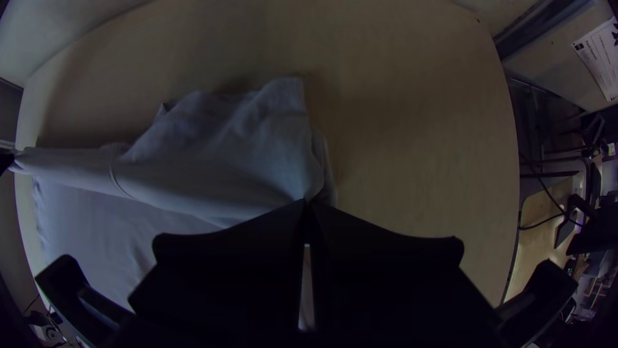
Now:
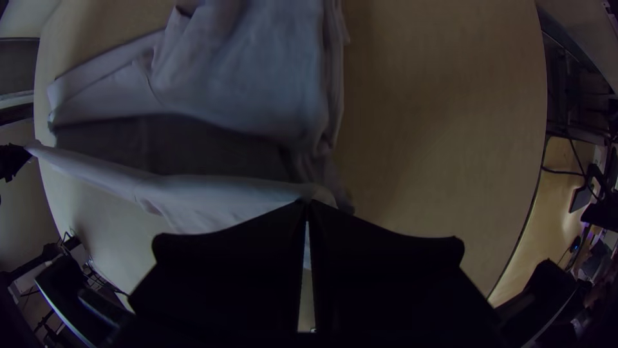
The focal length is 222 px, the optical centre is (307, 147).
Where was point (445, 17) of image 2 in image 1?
[421, 151]
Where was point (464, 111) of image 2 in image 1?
[437, 236]
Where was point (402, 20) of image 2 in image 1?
[380, 167]
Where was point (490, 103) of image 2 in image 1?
[462, 219]
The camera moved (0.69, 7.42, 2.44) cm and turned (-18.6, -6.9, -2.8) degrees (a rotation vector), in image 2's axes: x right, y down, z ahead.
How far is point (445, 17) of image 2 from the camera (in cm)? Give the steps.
Match in image 1: (421, 151)
Lens distortion: too large to triangulate
Estimated depth: about 15.9 cm
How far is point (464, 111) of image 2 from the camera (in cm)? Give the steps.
Match in image 1: (437, 236)
Lens distortion: too large to triangulate
Estimated depth: about 17.6 cm
